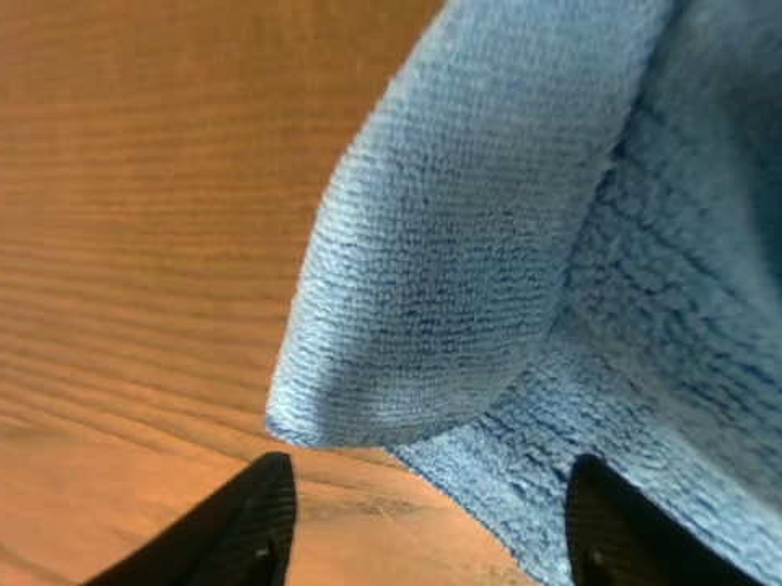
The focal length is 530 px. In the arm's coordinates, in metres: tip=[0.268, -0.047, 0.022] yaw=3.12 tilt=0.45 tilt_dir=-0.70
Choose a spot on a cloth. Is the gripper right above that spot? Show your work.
Cloth: pixel (623, 269)
Spot straight below the gripper: (459, 427)
Offset right in the image ≈ 0.031 m
Offset up in the image ≈ 0.037 m
Image right, in the arm's axes = (cos(yaw), sin(yaw)) = (cos(3.12), sin(3.12)) = (-1.000, 0.022)
Image up, in the arm's axes = (-sin(yaw), cos(yaw)) = (-0.022, -1.000)
Move = offset right × image right + offset up × image up = 0.031 × (-1.000, 0.022) + 0.037 × (-0.022, -1.000) = (-0.032, -0.036) m
Goal = tip + move = (0.268, -0.047) + (-0.032, -0.036) = (0.236, -0.083) m
Distance to move = √((-0.032)² + (-0.036)²) = 0.048 m
Lined up (within 0.02 m)? 0.048 ≥ 0.02, so no
